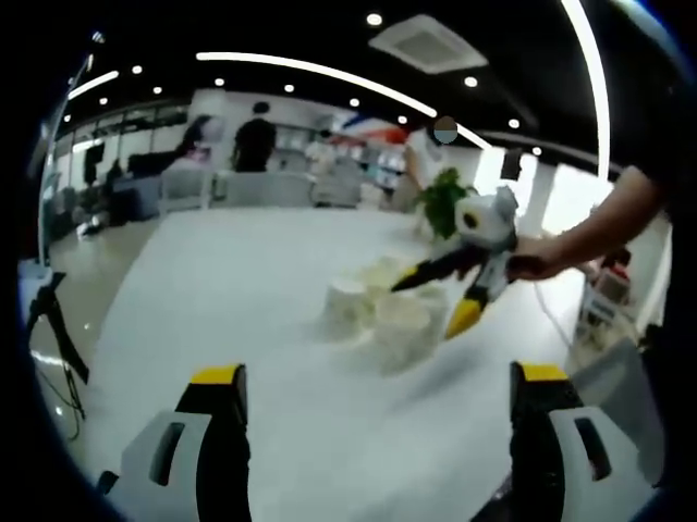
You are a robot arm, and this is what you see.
pixel x=402, y=455 depth (from camera) = 7.3 inches
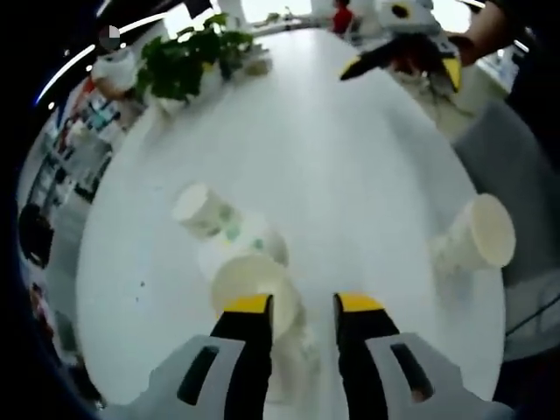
pixel x=170, y=117 depth (from camera) = 18.9 inches
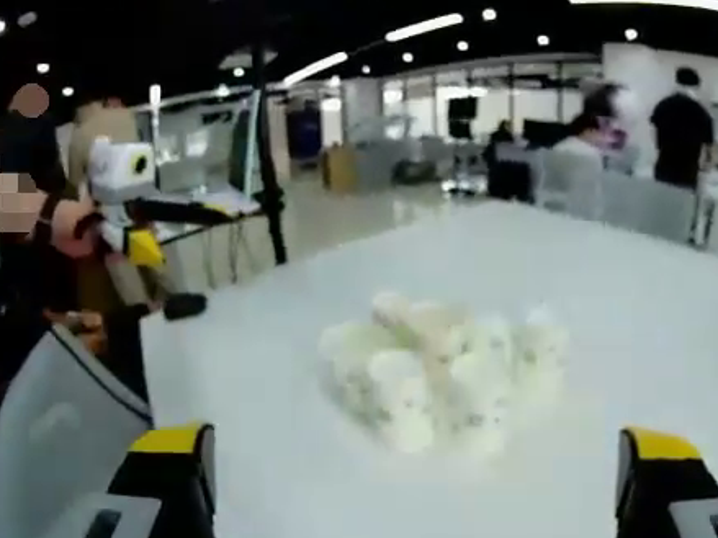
pixel x=471, y=239 depth (from camera) = 33.2 inches
